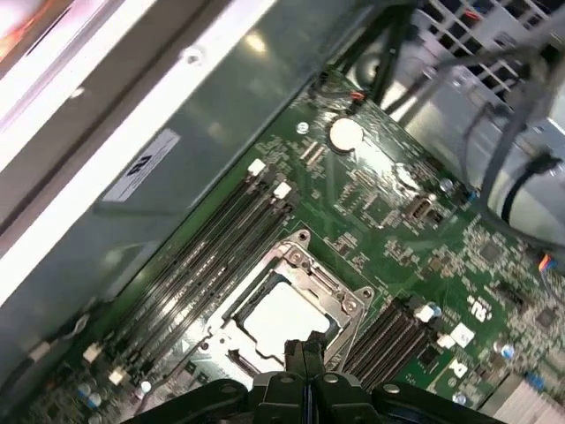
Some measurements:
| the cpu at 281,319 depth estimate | 22.0 cm. |
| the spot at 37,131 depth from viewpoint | 7.3 cm. |
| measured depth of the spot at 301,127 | 22.7 cm. |
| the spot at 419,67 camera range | 24.7 cm. |
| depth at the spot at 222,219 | 22.5 cm. |
